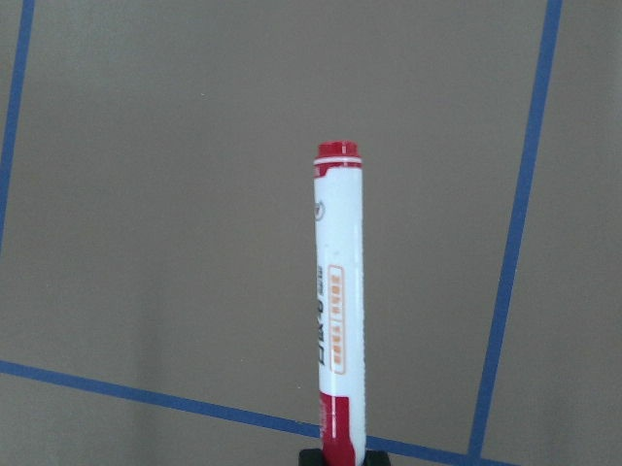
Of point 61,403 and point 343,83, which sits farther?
point 61,403

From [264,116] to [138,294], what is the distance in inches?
6.69

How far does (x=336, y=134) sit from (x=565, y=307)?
0.21 metres

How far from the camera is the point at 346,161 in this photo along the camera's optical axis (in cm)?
12.6

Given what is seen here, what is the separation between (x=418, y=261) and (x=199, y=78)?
216 mm

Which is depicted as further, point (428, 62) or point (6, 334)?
point (6, 334)

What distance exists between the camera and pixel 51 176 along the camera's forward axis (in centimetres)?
35.6

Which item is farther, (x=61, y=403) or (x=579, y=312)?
(x=61, y=403)

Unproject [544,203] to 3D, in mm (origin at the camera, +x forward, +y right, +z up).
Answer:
(328, 170, 23)

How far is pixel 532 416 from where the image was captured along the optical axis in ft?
1.10

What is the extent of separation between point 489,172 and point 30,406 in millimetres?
406

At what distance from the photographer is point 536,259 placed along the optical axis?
1.082 ft

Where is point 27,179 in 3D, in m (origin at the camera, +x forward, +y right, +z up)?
(0.357, -0.225, 0.044)

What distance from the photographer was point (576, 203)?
32.6cm

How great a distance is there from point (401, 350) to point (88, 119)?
11.82 inches

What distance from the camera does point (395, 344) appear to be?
0.34 metres

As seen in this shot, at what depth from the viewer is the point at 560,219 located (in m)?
0.33

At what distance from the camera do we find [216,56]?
0.34 m

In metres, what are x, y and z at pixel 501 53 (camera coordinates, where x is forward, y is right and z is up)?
(0.326, 0.138, 0.131)

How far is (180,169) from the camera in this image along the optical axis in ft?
1.14

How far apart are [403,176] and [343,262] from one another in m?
0.22
